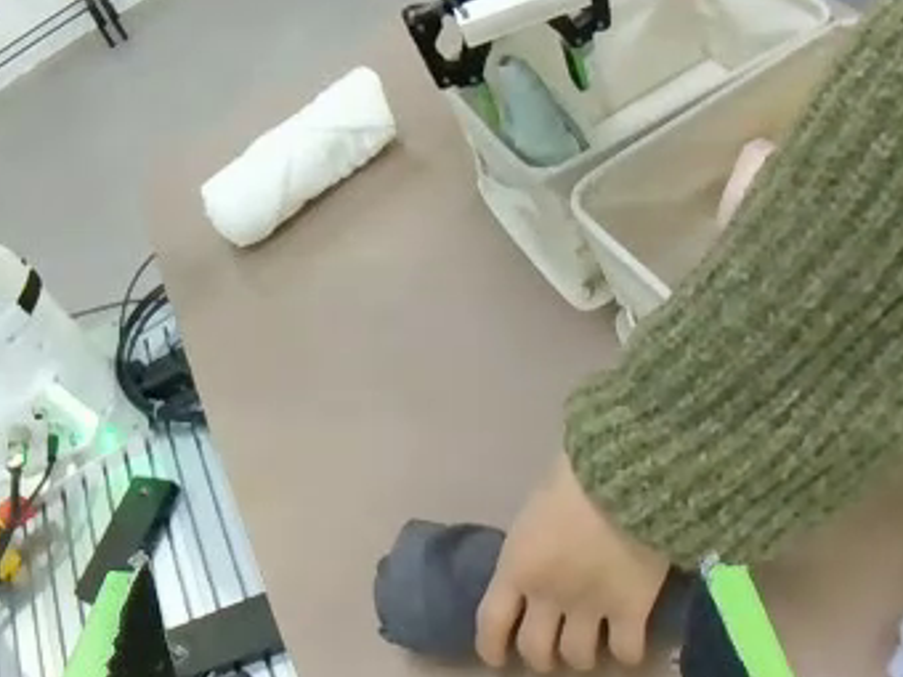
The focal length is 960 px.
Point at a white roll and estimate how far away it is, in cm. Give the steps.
Pixel: (346, 126)
Opposite edges: (212, 224), (383, 98)
Span in the image = √((383 - 212)² + (224 - 98)²) = 212 px
Physical span ≈ 21.3 cm
Depth = focal length × physical span / span in the image = 960 × 21.3 / 212 = 96.5 cm
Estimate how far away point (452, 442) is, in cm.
71.2
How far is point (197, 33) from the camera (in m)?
3.724
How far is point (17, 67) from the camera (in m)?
4.266
